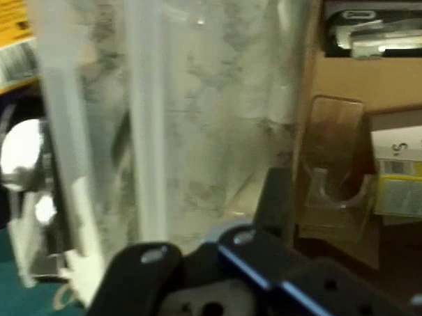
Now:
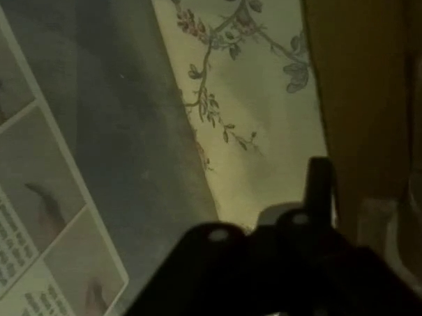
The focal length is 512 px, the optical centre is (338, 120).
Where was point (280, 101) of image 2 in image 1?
[237, 113]
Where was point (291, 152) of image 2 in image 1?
[237, 140]
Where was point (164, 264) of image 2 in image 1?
on the gripper
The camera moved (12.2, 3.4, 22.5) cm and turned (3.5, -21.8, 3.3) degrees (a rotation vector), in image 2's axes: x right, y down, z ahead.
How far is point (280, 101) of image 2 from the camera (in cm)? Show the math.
In image 1: (237, 113)
Lens distortion: small
With the camera's turn undone = (237, 113) rotated by (-3.5, 21.8, -3.3) degrees = (435, 145)
Shift in x = 435 - 280 = 155 px
Pixels from centre = 435 - 338 = 97 px
Depth = (focal length * move right - pixels from centre * move ahead) / shift = (512 * 12.2 - 97 * 22.5) / 155 = (6246.4 - 2182.5) / 155 = 4063.9 / 155 = 26.2 cm
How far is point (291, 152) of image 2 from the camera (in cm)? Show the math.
In image 1: (237, 140)
Lens distortion: small
With the camera's turn undone = (237, 140) rotated by (-3.5, 21.8, -3.3) degrees = (436, 172)
Shift in x = 436 - 291 = 145 px
Pixels from centre = 436 - 338 = 98 px
Depth = (focal length * move right - pixels from centre * move ahead) / shift = (512 * 12.2 - 98 * 22.5) / 145 = (6246.4 - 2205) / 145 = 4041.4 / 145 = 27.9 cm
